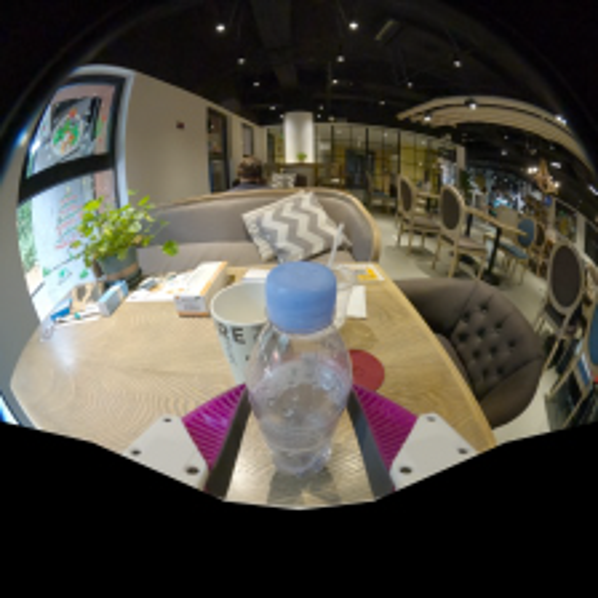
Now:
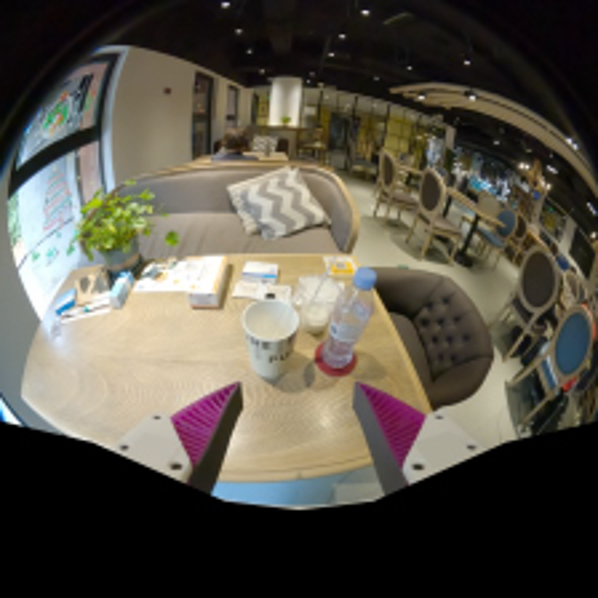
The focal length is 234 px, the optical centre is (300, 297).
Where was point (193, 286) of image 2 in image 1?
[181, 289]
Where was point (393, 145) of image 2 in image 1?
[409, 174]
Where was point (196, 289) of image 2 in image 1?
[183, 292]
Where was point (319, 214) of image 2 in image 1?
[337, 236]
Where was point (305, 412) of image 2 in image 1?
hidden
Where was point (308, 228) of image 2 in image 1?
[327, 251]
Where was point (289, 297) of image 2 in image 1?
hidden
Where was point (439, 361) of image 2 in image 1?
[483, 378]
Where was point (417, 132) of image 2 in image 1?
[430, 159]
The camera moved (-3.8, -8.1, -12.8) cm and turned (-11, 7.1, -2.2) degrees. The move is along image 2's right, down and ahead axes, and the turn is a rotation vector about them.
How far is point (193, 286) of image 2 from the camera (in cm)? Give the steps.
Same point in image 1: (181, 289)
Lens distortion: too large to triangulate
Depth by eye ≈ 51.6 cm
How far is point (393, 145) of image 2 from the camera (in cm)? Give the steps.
Same point in image 1: (409, 174)
Lens distortion: too large to triangulate
Depth by eye ≈ 489.5 cm
